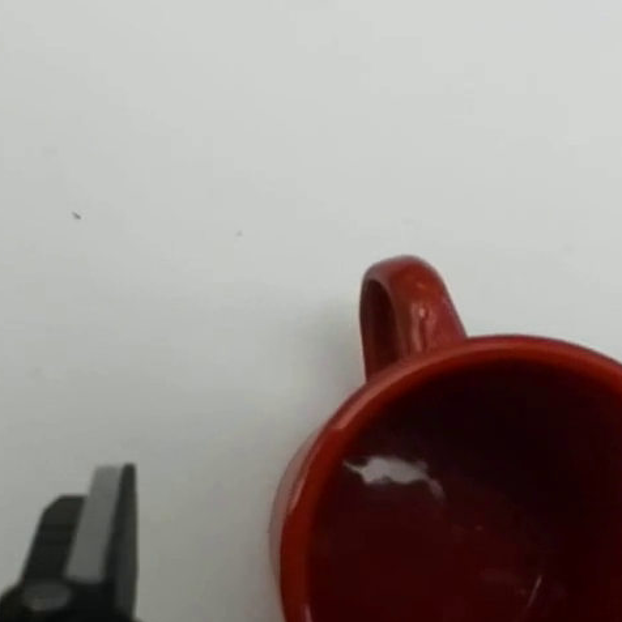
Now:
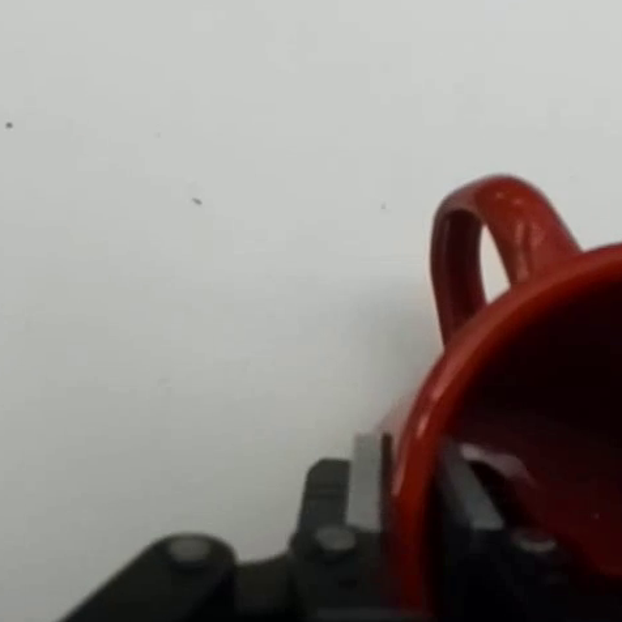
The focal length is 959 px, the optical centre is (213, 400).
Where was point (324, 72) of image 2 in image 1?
[201, 111]
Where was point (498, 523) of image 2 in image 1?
on the gripper
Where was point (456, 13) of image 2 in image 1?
[324, 67]
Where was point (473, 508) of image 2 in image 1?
on the gripper
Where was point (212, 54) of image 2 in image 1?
[102, 85]
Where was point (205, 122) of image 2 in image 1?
[91, 148]
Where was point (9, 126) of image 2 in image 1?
out of view
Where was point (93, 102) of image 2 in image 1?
out of view
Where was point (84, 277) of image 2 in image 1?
out of view
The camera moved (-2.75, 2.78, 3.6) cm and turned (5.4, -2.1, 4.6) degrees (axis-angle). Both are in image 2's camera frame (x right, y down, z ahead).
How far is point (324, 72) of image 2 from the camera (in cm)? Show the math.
In image 1: (201, 111)
Lens distortion: small
Without the rotation = (201, 111) rotated by (-5.4, 2.1, -4.6) degrees = (217, 208)
Parallax in y = 208 - 72 = 136 px
Pixels from centre = 208 - 400 = -192 px
Depth = (focal length · move down - pixels from centre · move ahead) / parallax = (959 · 2.78 - (-192) · 3.6) / 136 = (2666.02 - (-691.2)) / 136 = 3357.22 / 136 = 24.7 cm
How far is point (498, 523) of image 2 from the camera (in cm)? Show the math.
In image 1: it moves with the camera, so can't triangulate
Depth ≈ 13.7 cm
